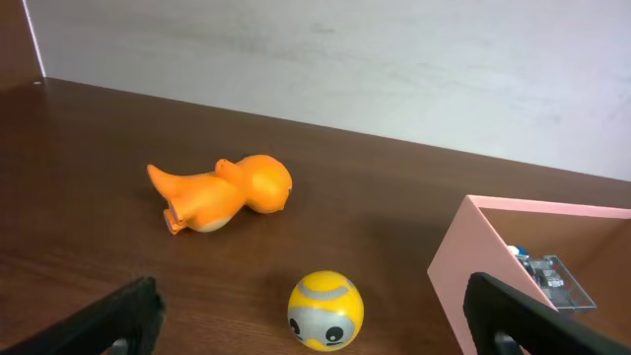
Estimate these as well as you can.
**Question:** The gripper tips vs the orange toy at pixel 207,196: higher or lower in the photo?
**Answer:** Lower

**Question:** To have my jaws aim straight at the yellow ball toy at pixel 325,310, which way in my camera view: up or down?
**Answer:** down

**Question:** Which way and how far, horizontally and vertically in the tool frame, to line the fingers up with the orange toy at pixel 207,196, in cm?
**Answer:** left by 10.5; down by 7.8

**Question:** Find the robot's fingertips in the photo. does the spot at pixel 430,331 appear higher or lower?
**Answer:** Lower

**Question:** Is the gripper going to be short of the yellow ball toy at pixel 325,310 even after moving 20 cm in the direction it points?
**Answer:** Nope

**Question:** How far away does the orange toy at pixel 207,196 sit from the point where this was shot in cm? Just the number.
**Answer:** 30.6

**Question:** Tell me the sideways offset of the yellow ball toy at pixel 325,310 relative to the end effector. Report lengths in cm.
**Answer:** right by 0.7

